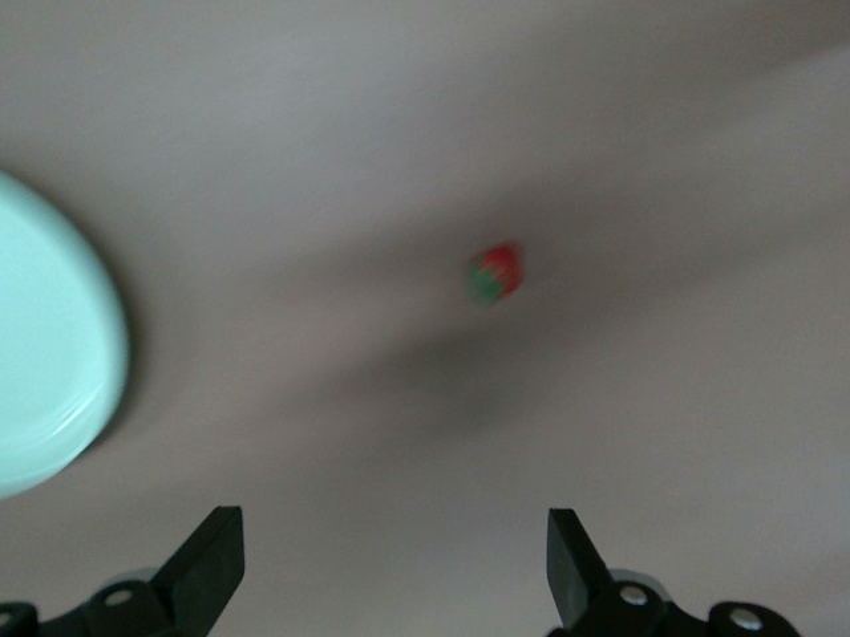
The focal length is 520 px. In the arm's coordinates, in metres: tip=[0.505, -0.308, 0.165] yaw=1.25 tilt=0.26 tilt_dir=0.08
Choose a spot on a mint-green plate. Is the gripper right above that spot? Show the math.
Mint-green plate: pixel (63, 328)
Where the gripper would land: (384, 336)
Gap right in the picture ≈ -0.186 m
Gap up in the picture ≈ 0.018 m
Picture right, in the arm's axes = (cos(yaw), sin(yaw)) = (cos(1.25), sin(1.25)) = (0.315, 0.949)
Picture up, in the arm's axes = (-sin(yaw), cos(yaw)) = (-0.949, 0.315)
Move = gap right · picture right + gap up · picture up = -0.186 · (0.315, 0.949) + 0.018 · (-0.949, 0.315) = (-0.076, -0.171) m
Target = tip + move = (0.505, -0.308) + (-0.076, -0.171) = (0.429, -0.479) m
Length of the move = √((-0.076)² + (-0.171)²) = 0.187 m
Lined up (within 0.02 m)? 0.187 ≥ 0.02, so no
